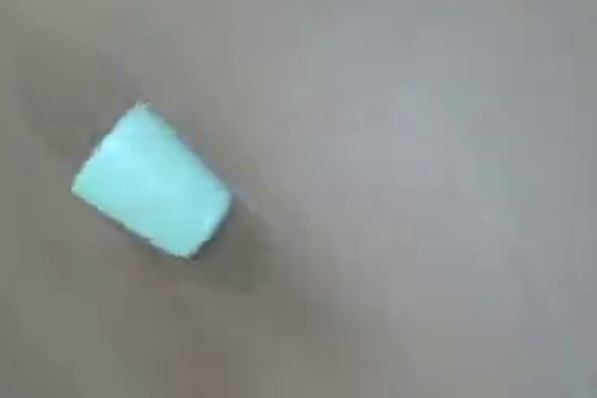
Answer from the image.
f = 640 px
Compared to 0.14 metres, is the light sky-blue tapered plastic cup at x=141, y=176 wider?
No

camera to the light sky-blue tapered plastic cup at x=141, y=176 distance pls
Roughly 389 millimetres.

